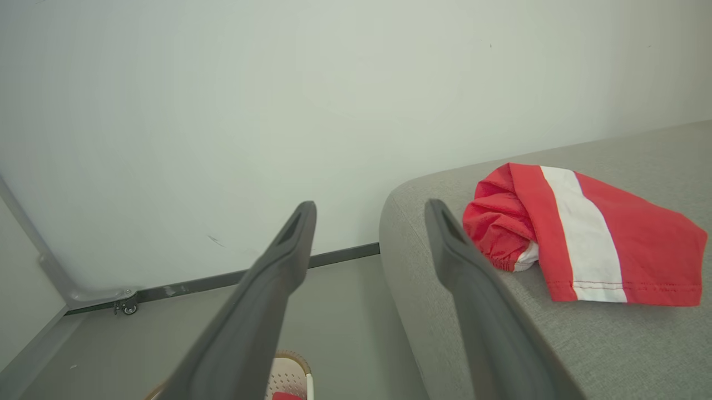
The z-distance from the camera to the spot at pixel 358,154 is 81 cm.
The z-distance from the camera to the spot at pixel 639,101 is 82 cm.
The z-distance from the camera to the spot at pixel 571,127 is 84 cm.
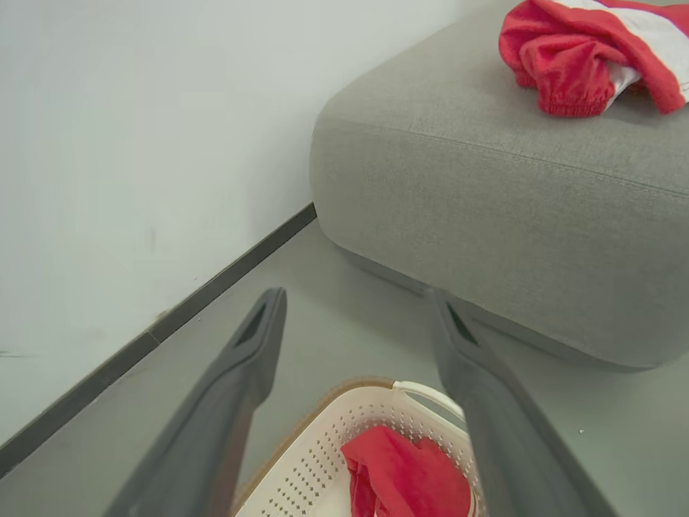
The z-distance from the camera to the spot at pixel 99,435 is 59 cm.
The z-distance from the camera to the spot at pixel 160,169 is 61 cm.
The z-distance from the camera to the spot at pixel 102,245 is 58 cm.
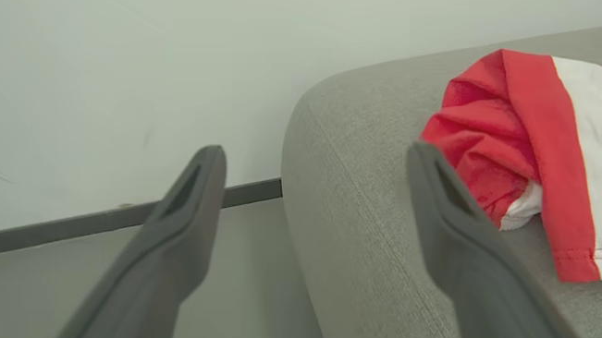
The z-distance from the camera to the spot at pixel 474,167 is 31 cm.
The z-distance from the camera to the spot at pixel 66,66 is 75 cm.
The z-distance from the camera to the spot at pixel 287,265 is 84 cm.
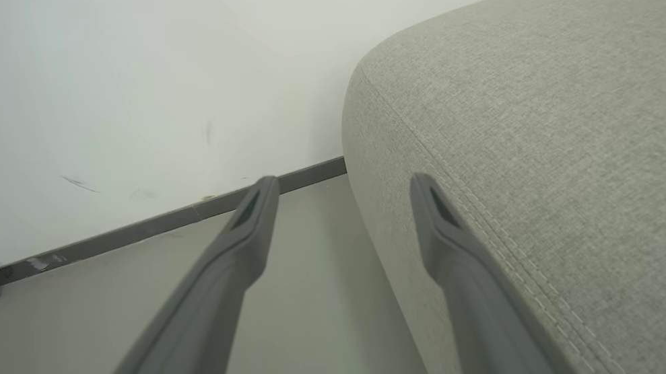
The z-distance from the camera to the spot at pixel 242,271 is 9 cm.
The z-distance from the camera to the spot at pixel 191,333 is 6 cm.
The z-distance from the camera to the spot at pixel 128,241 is 75 cm.
